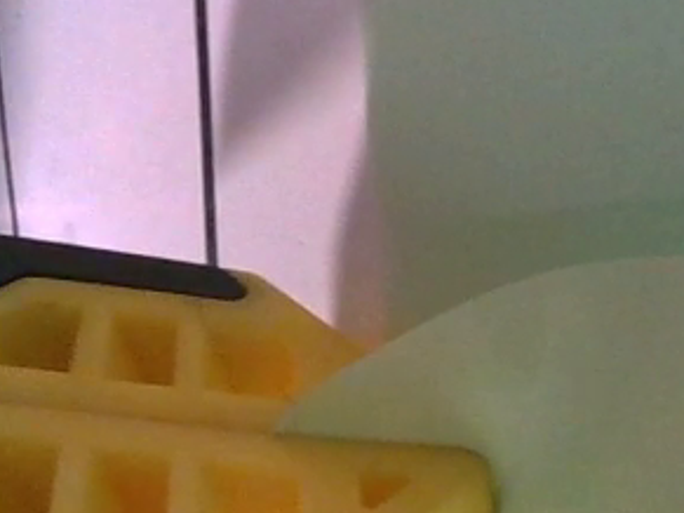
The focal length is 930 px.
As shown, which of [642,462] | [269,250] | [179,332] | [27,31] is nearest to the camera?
[642,462]

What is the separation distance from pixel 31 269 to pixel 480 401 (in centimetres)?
5.6

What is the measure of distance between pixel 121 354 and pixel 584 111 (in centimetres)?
5.9

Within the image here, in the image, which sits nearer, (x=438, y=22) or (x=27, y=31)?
(x=438, y=22)

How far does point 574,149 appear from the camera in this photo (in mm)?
93

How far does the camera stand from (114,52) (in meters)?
0.176

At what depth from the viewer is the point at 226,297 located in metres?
0.116

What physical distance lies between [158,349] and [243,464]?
22 mm

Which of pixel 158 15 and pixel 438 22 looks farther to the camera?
pixel 158 15

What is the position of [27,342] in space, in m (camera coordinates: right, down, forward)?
(-0.036, 0.010, 0.110)

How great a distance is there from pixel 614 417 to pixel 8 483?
0.203ft

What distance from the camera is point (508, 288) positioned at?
0.307 feet

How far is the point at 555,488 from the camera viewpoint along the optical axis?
0.096 m

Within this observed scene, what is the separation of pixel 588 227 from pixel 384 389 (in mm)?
28

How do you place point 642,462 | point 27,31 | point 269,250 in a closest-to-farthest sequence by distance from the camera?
point 642,462, point 269,250, point 27,31

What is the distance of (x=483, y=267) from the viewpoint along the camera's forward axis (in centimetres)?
10.7

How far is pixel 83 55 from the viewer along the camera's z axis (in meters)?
0.187

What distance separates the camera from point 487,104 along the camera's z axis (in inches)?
4.01

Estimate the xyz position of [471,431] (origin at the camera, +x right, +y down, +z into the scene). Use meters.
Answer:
(0.014, 0.019, 0.101)

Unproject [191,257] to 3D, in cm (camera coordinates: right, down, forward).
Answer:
(-2.6, 0.0, 16.5)

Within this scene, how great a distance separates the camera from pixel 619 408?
88 mm

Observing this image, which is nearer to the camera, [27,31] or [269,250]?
[269,250]

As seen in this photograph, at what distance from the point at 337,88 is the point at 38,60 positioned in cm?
10.8
